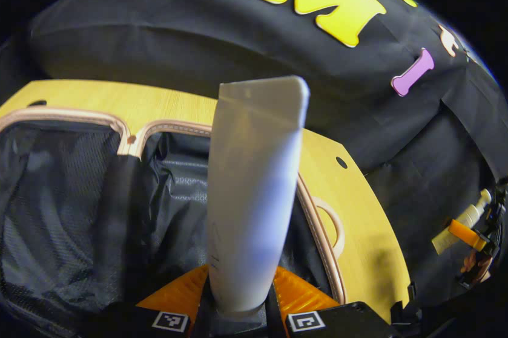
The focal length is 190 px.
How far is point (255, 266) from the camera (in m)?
0.08
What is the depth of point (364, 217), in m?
0.43
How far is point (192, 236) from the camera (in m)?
0.20
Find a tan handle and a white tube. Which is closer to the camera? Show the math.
Tan handle: at (328, 209), depth: about 36.5 cm
White tube: at (260, 104), depth: about 5.5 cm
Comparison: 5.5 < 36.5
Closer: white tube
